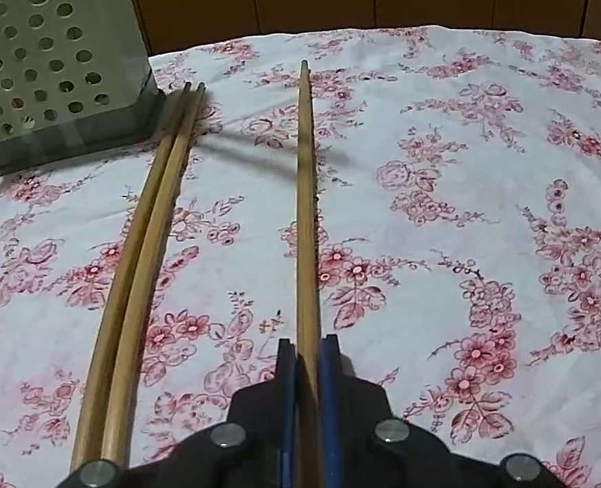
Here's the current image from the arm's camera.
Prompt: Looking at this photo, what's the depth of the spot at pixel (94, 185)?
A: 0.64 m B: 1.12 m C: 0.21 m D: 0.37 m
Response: C

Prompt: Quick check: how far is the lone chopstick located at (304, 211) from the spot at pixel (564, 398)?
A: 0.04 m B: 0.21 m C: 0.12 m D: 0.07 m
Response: C

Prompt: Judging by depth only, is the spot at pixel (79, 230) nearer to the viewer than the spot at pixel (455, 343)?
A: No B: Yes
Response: A

